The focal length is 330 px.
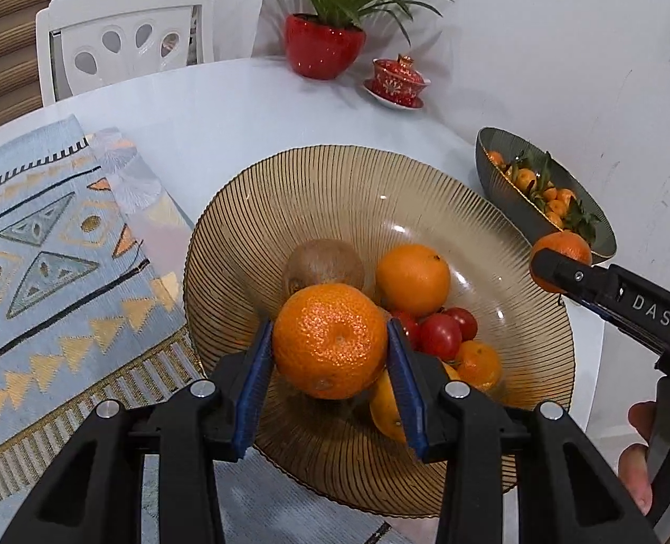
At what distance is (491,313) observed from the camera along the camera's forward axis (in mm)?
256

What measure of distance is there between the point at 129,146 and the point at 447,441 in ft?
1.18

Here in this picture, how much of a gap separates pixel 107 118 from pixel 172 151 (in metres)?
0.13

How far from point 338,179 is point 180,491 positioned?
24.9 cm

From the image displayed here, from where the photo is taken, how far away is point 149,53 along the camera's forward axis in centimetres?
44.0

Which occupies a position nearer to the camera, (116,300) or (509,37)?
(116,300)

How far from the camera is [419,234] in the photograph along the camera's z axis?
287 millimetres

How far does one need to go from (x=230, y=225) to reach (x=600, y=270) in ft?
0.70

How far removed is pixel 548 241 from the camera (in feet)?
0.57

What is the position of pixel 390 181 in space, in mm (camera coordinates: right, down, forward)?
(50, -80, 278)

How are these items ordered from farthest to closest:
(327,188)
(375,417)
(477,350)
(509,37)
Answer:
1. (509,37)
2. (327,188)
3. (477,350)
4. (375,417)

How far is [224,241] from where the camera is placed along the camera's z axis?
0.628 ft

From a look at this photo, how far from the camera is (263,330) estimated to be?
0.11m

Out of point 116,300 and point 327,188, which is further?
point 327,188

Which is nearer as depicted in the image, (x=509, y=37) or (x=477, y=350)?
(x=477, y=350)

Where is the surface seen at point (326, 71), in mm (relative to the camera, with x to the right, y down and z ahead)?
(-14, -365, 516)

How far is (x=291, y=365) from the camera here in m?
0.11

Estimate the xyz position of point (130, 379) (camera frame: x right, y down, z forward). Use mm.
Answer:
(-119, 65, 157)

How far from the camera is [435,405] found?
2.99 inches

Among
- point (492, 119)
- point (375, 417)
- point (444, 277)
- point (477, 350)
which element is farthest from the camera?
point (492, 119)

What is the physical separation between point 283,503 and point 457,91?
0.64 metres

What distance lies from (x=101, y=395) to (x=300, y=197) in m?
0.20

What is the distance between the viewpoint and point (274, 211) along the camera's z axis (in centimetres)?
23.0
